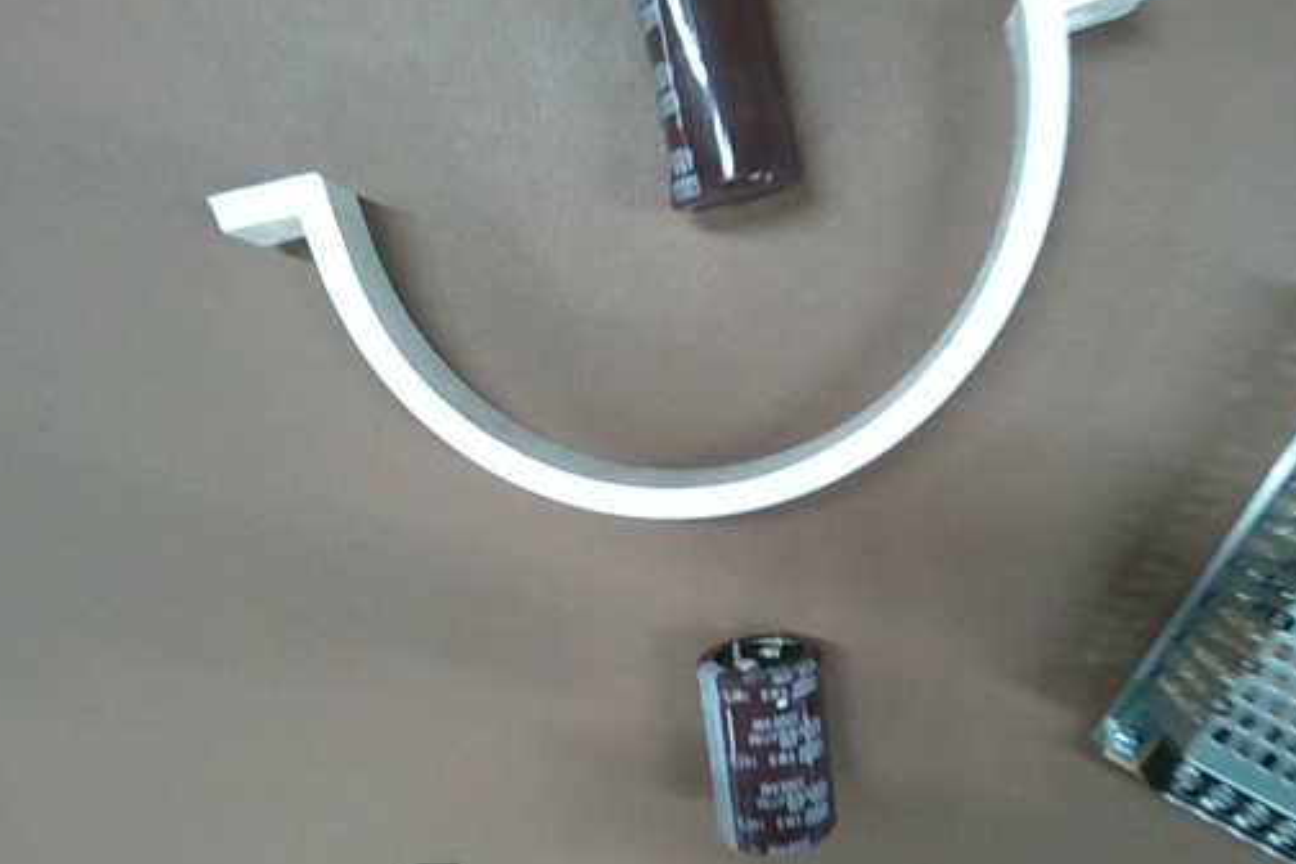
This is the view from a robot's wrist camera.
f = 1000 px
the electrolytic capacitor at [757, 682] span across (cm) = 3
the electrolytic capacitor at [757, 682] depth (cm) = 23
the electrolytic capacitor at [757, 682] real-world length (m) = 0.05
